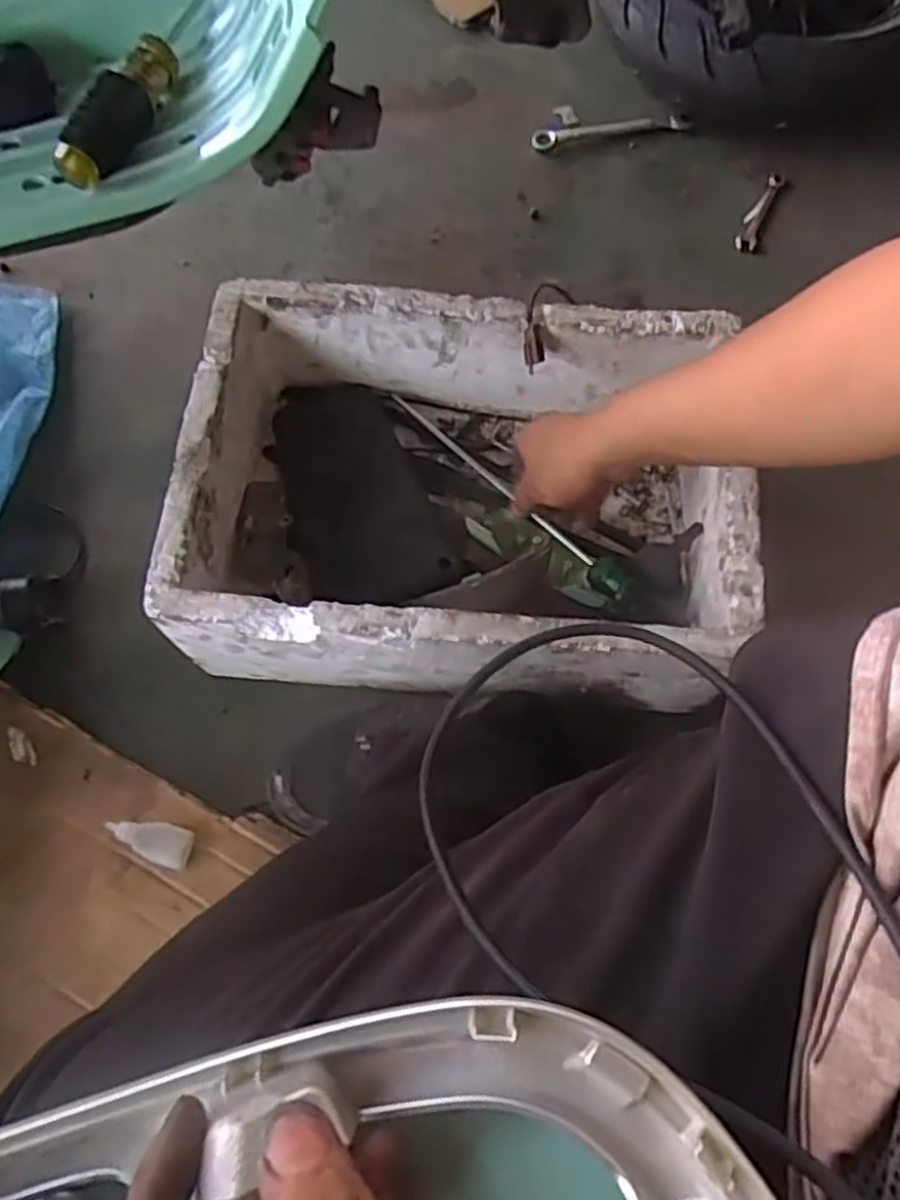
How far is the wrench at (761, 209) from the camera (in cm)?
91.7
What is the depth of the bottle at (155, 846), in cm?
65.8
